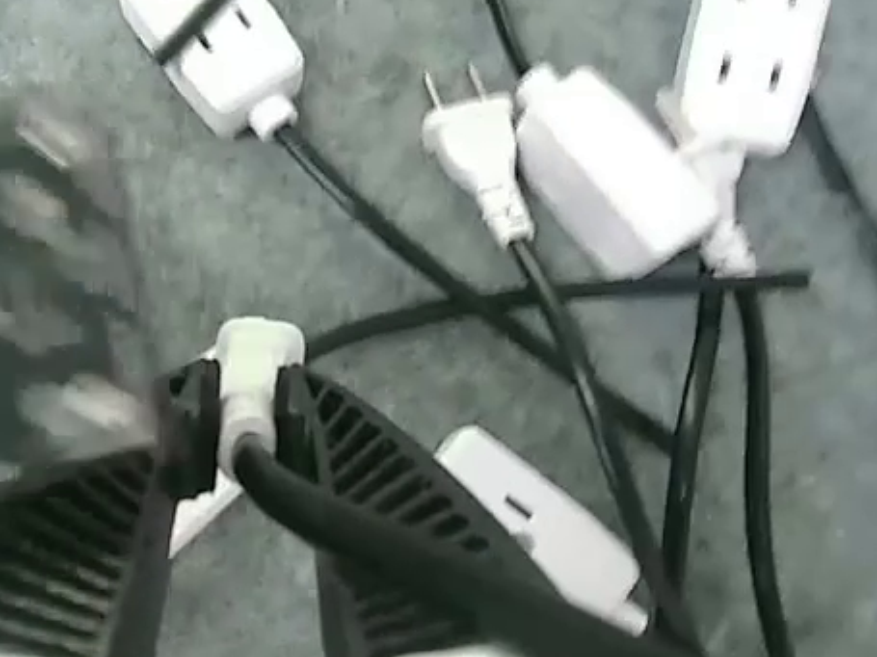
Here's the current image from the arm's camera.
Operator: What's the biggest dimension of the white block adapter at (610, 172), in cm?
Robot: about 5.5 cm
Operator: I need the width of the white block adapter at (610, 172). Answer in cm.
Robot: about 3.2 cm
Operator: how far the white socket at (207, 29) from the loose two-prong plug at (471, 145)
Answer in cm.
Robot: about 7.2 cm
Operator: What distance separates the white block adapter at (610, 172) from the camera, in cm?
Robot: about 20.7 cm
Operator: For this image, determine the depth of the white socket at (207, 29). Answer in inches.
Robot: about 8.4 in
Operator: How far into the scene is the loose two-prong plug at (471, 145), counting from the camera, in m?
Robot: about 0.220 m
